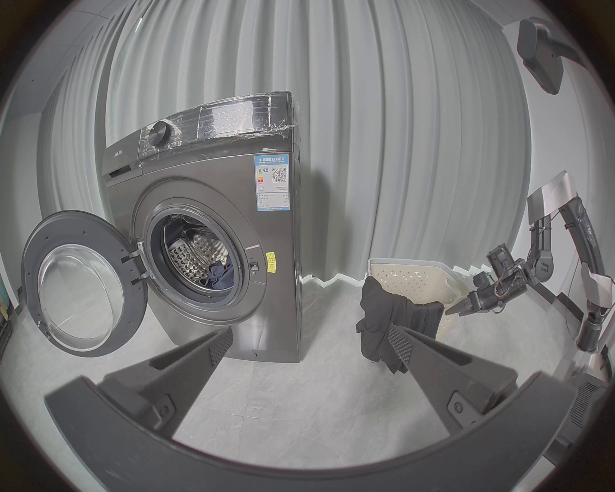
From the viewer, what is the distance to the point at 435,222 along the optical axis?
978 millimetres

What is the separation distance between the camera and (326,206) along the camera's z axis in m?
0.89

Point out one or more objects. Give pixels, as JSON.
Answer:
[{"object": "washer door", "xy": [79, 281]}]

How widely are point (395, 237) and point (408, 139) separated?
58.6 centimetres

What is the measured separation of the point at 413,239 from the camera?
1.00 m

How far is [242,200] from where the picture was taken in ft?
1.07

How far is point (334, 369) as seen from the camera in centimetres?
56.4

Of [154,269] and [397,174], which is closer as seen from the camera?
[154,269]

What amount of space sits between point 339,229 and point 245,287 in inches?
27.67

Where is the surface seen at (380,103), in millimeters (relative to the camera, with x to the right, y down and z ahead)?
(371, -721, 644)

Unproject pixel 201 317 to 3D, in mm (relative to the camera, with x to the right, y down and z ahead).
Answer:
(-360, 247, 484)

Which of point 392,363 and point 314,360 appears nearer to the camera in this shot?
point 392,363

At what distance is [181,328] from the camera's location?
51.6 cm

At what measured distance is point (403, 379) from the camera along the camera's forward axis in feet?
1.59

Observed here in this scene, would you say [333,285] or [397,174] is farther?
[333,285]

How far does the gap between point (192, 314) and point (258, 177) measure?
20.12 inches

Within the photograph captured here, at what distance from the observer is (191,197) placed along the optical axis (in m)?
0.33

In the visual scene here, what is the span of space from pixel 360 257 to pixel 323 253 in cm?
24.6
